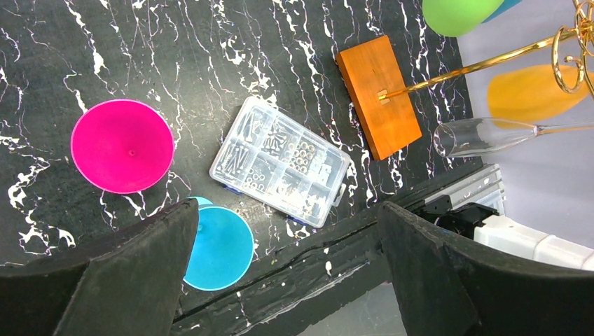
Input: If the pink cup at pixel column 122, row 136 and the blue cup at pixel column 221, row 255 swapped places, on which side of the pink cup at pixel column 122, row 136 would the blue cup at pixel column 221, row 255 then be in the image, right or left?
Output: left
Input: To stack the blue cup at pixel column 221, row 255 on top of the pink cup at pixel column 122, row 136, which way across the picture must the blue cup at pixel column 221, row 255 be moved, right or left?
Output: left
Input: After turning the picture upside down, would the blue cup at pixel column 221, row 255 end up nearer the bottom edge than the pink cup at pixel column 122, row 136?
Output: no
